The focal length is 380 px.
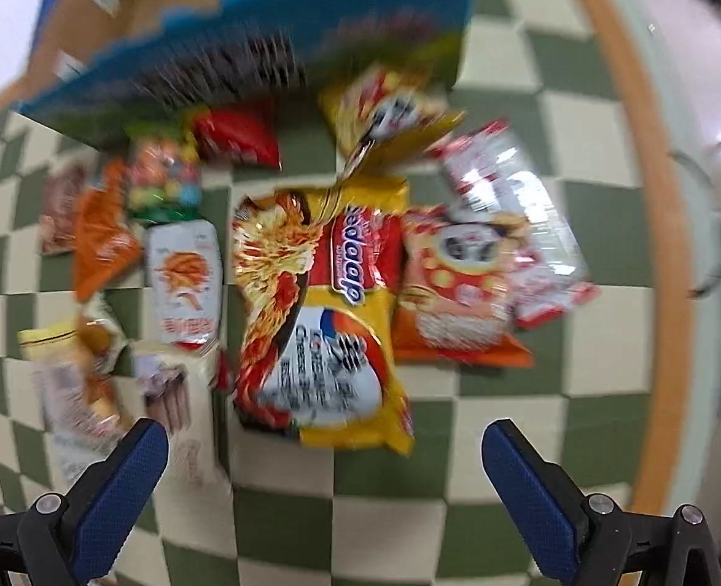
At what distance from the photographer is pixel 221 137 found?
0.743 feet

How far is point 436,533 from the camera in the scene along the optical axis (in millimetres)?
228

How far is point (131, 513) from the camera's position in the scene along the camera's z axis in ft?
0.25

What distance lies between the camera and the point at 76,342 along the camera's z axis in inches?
8.96

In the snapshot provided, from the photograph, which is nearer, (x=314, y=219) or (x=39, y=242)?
(x=314, y=219)

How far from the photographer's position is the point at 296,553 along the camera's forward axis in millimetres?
236

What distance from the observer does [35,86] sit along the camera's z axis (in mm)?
186

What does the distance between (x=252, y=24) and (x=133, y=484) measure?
0.20 meters

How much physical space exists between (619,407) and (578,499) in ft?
0.66

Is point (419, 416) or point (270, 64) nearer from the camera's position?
point (270, 64)

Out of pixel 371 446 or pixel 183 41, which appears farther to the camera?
pixel 371 446

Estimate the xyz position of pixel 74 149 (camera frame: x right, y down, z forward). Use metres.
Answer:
(-0.286, -0.153, 0.284)

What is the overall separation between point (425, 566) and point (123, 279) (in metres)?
0.33

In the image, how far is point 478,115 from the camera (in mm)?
234

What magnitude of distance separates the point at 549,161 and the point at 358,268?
6.09 inches

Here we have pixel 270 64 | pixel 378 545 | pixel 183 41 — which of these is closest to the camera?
pixel 183 41

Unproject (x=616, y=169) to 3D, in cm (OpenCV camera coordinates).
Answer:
(19.0, -9.2, 22.2)

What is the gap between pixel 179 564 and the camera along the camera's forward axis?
0.804ft

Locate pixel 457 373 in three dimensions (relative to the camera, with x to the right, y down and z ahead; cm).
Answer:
(6.3, 5.1, 23.3)

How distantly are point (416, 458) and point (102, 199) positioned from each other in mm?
306

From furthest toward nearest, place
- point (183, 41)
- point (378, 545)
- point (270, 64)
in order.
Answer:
point (378, 545)
point (270, 64)
point (183, 41)

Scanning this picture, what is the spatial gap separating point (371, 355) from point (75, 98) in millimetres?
248

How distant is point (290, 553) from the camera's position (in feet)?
0.77
